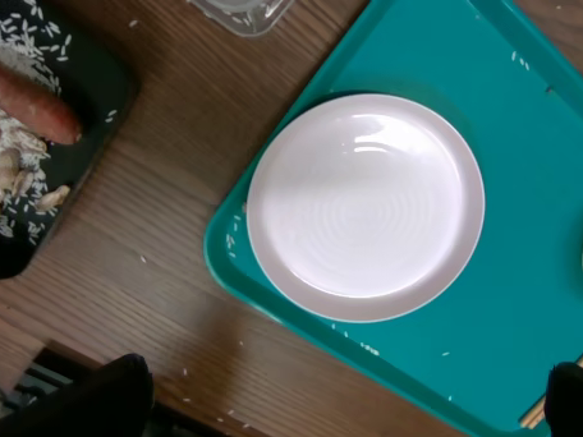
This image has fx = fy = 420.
(1) How would the gripper need to translate, in its own coordinates, for its tips to touch the shallow black tray seen at (97, 82)?
Solution: 17.4 cm to the left, 4.0 cm up and 22.8 cm forward
(2) How far apart are the jaw tips and the white dish seen at (367, 197)?
Solution: About 24.9 cm
(3) how to center the jaws on the carrot seen at (26, 101)? left or right, up or down, how much
Solution: 20.5 cm to the left and 3.2 cm up
(4) What's the along-axis gap between the gripper tips and the carrot seen at (26, 101)?
Solution: About 19.7 cm
